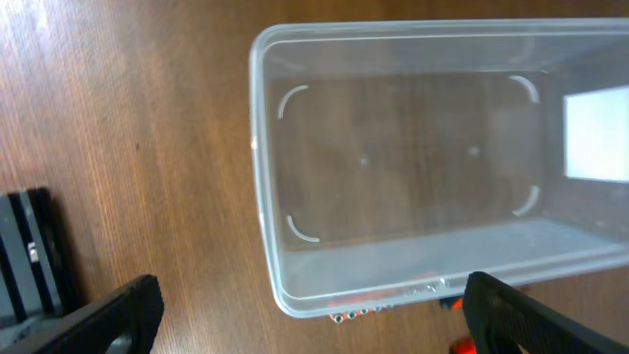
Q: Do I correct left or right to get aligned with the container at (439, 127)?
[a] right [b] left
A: a
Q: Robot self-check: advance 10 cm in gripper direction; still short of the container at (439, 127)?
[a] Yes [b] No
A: a
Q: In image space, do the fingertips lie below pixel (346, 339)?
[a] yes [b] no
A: b
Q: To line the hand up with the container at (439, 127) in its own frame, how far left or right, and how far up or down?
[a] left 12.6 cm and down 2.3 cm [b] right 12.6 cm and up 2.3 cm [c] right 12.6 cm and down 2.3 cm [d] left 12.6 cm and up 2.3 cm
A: c
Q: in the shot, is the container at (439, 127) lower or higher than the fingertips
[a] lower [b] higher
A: b
